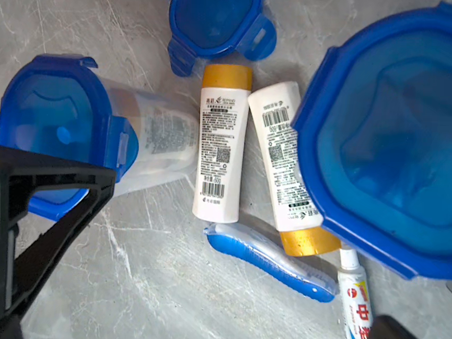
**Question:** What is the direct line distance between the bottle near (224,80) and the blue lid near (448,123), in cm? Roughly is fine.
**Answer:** Looks like 18 cm.

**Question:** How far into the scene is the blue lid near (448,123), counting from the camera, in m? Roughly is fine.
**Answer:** Depth: 0.12 m.

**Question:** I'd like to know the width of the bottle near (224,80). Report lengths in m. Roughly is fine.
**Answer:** About 0.04 m.

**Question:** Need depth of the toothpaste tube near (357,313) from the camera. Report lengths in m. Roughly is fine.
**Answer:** 0.24 m.

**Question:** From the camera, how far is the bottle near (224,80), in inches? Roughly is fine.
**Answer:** Around 11 in.

